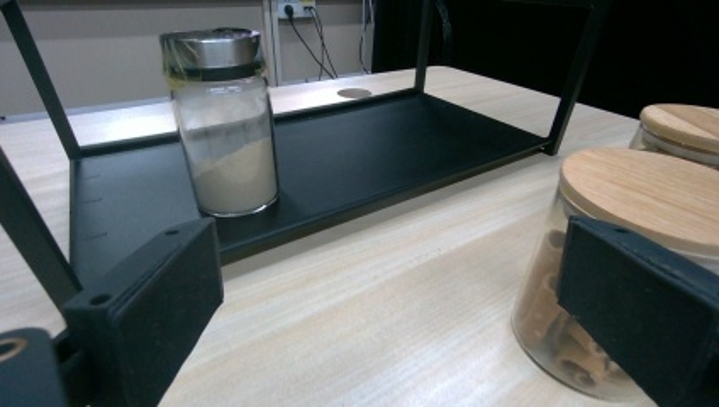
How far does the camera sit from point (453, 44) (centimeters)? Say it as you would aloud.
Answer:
One hundred thirty centimetres
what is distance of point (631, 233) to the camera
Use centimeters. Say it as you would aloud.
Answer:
Eight centimetres
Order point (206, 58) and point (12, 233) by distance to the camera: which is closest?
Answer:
Point (12, 233)
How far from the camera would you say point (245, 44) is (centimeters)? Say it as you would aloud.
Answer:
Twenty-one centimetres
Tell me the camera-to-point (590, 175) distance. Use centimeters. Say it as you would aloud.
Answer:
Fourteen centimetres
